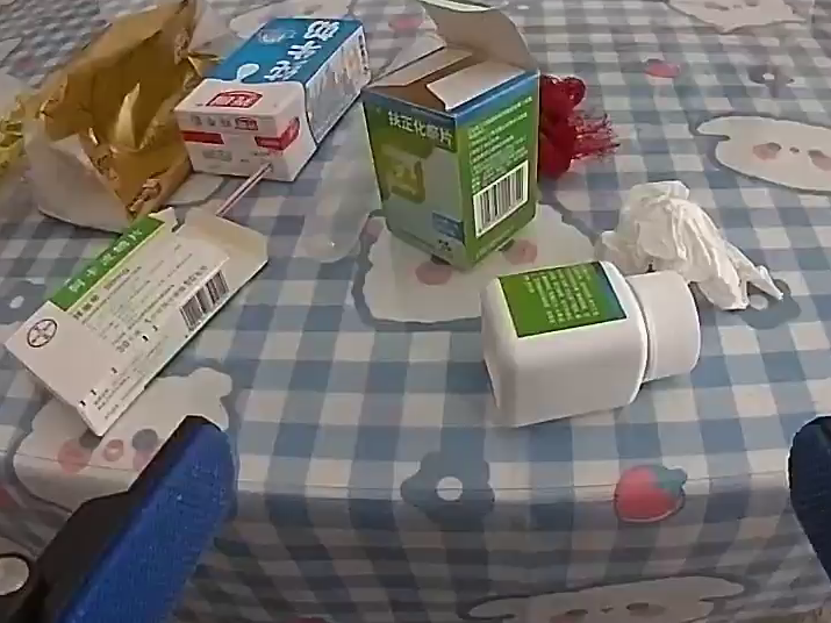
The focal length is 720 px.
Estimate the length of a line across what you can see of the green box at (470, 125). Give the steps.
Real span ≈ 6.8 cm
Edge pixels: (367, 124), (537, 126)
Apparent span = √((537 - 367)² + (126 - 124)²) = 170 px
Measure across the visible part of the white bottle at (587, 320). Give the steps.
Real span ≈ 5.1 cm
Edge pixels: (578, 265), (604, 410)
Apparent span = √((604 - 578)² + (410 - 265)²) = 147 px
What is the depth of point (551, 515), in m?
0.22
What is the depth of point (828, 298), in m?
0.28
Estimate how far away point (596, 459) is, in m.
0.23
